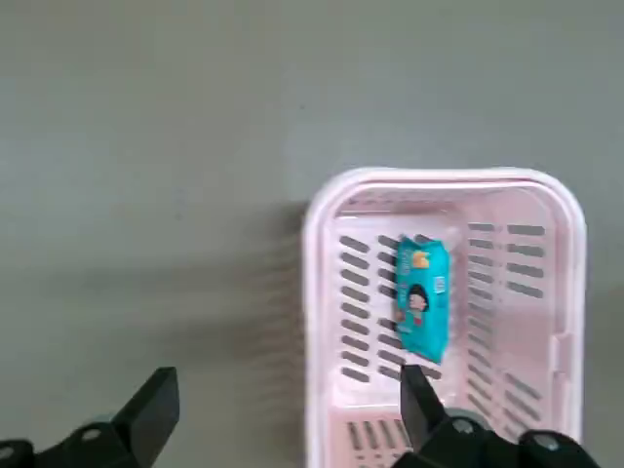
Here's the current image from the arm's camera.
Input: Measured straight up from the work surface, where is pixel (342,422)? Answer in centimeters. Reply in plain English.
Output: It's 2.4 centimeters up.
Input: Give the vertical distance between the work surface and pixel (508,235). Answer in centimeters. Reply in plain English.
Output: Its height is 8.4 centimeters.
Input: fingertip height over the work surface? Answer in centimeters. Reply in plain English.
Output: I'd estimate 25.1 centimeters.
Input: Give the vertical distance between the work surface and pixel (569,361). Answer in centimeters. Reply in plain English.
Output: It's 14.7 centimeters up.
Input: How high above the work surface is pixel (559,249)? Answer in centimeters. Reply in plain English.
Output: Its height is 14.2 centimeters.
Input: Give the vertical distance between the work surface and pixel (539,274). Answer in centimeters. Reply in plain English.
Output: Its height is 12.3 centimeters.
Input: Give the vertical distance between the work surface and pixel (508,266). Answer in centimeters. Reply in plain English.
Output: It's 8.4 centimeters up.
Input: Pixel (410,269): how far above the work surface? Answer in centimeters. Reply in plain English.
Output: It's 3.1 centimeters up.
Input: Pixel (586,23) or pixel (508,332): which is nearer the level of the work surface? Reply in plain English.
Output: It's pixel (586,23).
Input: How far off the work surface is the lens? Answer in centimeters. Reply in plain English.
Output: It's 40.4 centimeters up.
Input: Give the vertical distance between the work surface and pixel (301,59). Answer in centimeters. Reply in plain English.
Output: Its height is 0.0 centimeters.
